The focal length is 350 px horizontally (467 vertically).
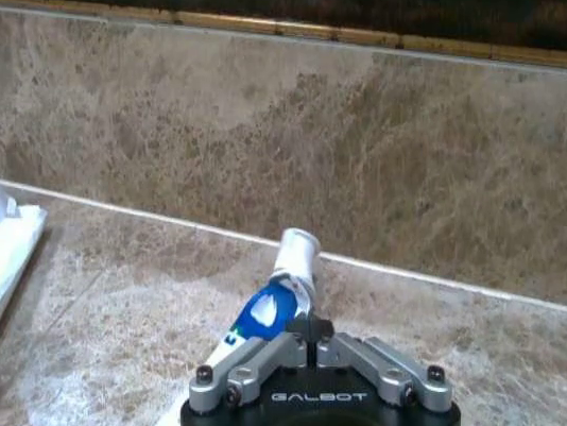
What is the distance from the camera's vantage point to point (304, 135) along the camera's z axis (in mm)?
234

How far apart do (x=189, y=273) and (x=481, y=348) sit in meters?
0.202

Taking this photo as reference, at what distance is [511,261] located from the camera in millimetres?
225

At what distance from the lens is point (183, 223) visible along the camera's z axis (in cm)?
29.2

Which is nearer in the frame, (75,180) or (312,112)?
(312,112)

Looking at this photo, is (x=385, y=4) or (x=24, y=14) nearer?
(x=385, y=4)

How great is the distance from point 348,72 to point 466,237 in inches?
4.46

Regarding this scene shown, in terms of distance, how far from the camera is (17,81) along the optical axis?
0.940 feet

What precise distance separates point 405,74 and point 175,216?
0.196 m

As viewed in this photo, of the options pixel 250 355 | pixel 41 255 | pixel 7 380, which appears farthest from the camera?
pixel 41 255

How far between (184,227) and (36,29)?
156mm

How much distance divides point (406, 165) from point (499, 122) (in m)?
0.055

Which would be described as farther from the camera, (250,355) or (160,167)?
(160,167)

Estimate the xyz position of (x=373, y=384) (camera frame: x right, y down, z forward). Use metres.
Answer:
(0.037, 0.053, 0.142)

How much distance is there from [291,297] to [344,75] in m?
0.112

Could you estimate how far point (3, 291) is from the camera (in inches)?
9.03

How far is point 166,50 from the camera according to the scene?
0.788ft

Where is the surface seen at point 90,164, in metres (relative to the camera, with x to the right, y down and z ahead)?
(-0.165, -0.031, 0.298)

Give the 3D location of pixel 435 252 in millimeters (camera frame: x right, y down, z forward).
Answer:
(106, 21, 237)

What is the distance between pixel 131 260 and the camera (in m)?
0.270

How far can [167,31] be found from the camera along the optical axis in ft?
0.771

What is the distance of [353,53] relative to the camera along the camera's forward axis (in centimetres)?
20.7

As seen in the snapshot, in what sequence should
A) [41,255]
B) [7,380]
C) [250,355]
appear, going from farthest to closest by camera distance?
[41,255] → [7,380] → [250,355]
